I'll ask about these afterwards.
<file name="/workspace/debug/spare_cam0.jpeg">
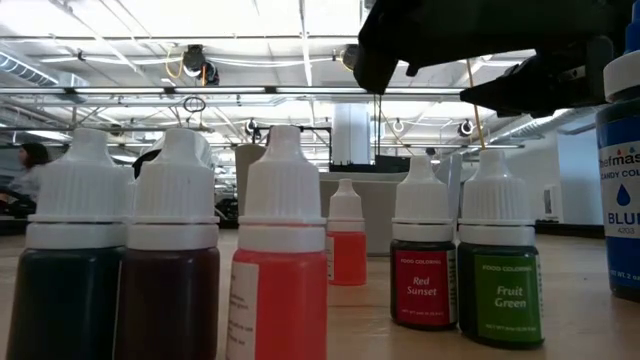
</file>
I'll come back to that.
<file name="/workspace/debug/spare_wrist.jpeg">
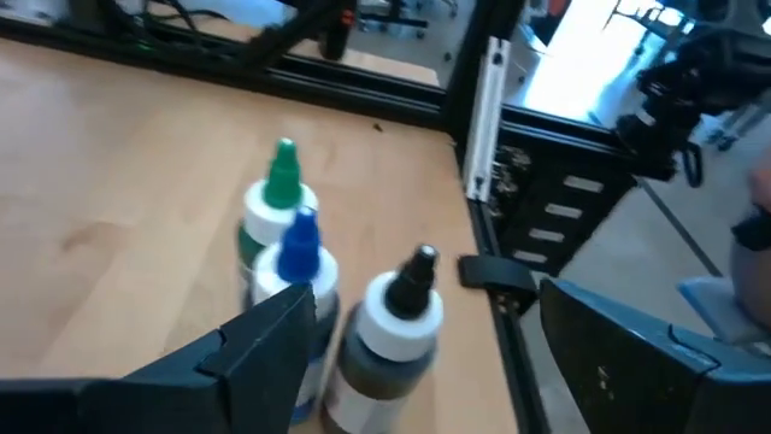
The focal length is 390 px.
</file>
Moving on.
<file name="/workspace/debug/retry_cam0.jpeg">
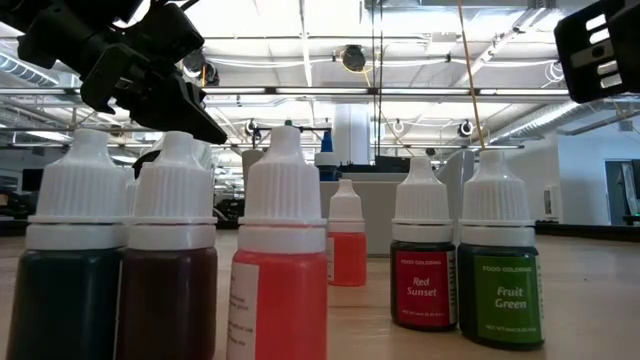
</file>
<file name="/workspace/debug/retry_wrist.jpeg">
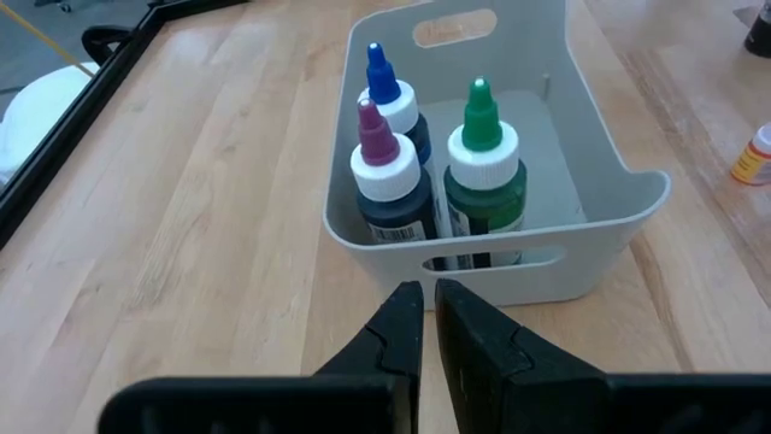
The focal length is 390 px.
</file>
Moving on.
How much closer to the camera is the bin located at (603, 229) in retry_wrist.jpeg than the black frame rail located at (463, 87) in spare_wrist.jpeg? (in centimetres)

25.1 cm

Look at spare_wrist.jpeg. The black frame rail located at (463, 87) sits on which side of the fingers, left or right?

Right

